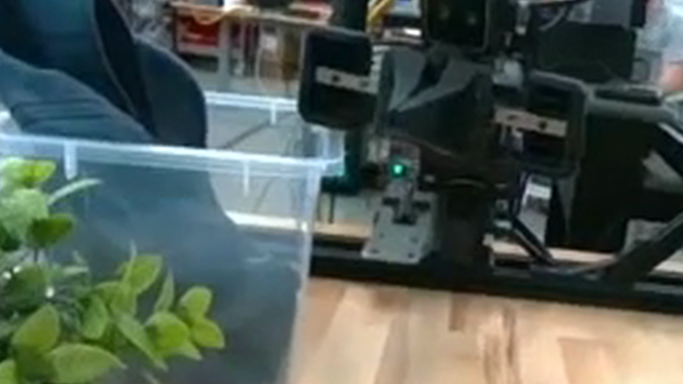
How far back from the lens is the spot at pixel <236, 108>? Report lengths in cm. 66.8cm
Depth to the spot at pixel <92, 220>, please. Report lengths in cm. 51.4cm
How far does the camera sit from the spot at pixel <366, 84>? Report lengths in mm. 655mm
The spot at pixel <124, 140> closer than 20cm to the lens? No
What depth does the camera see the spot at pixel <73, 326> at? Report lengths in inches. 14.7in
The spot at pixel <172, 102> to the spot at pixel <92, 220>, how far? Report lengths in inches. 4.9in
